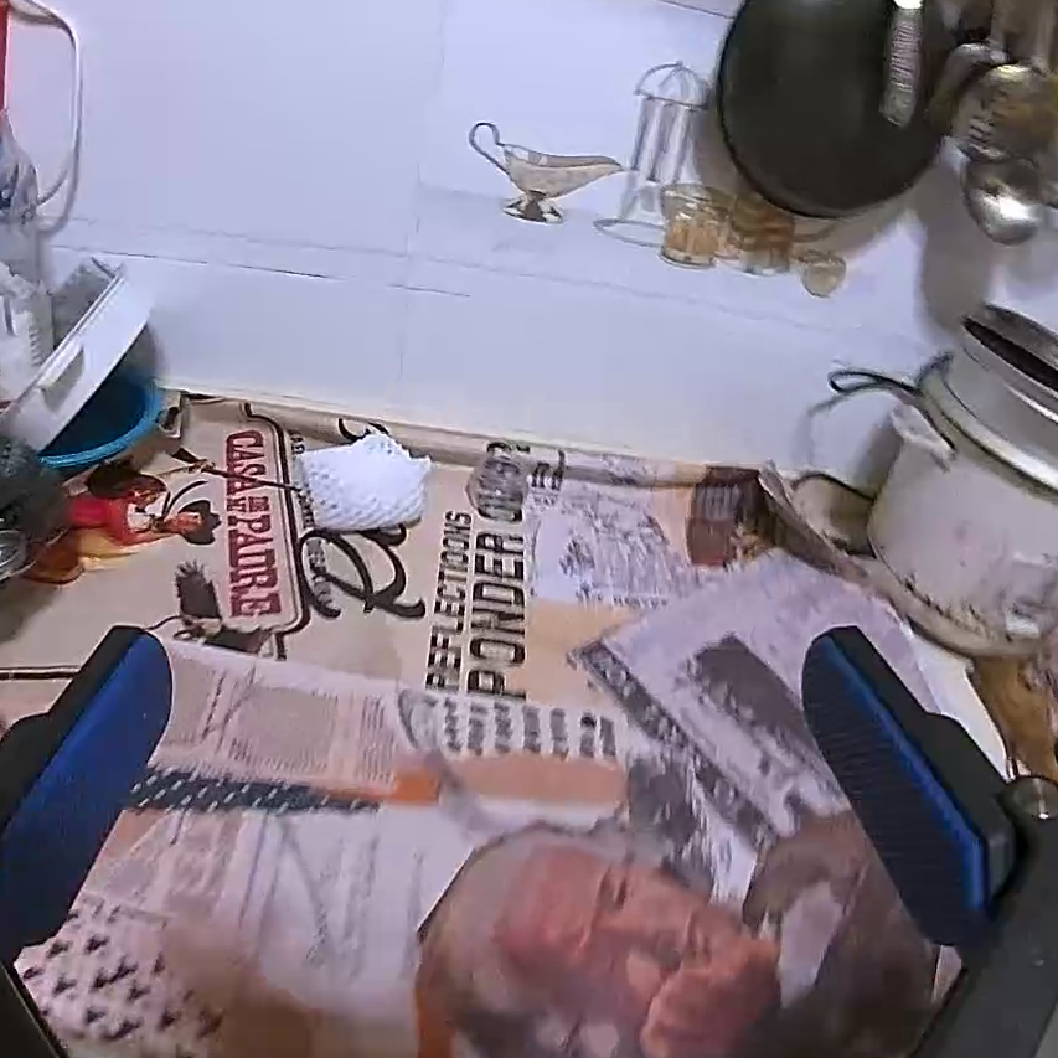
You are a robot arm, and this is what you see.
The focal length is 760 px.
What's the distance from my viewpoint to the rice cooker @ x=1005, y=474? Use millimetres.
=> Somewhere near 508 mm.
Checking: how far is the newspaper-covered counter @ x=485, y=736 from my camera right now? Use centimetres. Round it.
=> The depth is 46 cm.
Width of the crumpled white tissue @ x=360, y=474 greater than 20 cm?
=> No
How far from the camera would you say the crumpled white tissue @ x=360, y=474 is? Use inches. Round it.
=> About 24 in from the camera.
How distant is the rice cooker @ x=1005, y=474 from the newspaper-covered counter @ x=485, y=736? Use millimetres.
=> Close to 448 mm.
